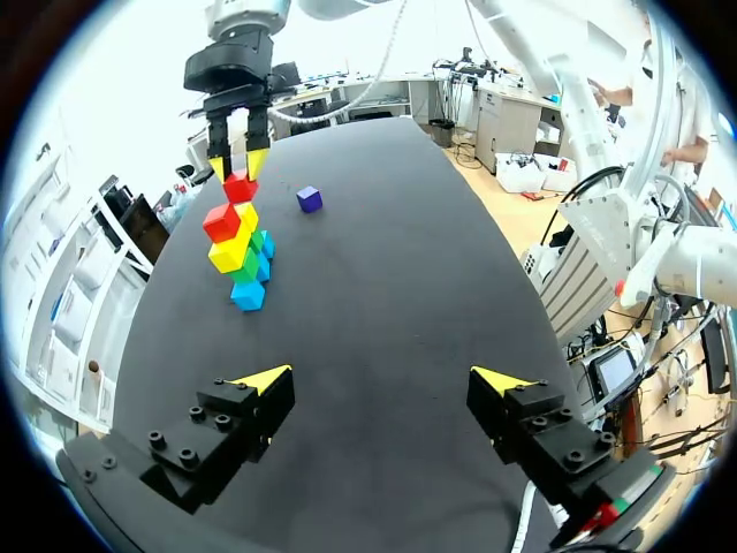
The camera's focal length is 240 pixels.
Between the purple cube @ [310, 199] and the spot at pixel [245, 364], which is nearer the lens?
the spot at pixel [245, 364]
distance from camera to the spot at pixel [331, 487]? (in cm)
15.4 cm
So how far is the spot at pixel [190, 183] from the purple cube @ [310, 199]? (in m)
2.252 m
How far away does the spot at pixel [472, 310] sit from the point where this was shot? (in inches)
9.8 in
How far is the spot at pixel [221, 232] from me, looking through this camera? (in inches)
8.5 in
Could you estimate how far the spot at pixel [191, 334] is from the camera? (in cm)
26.3 cm
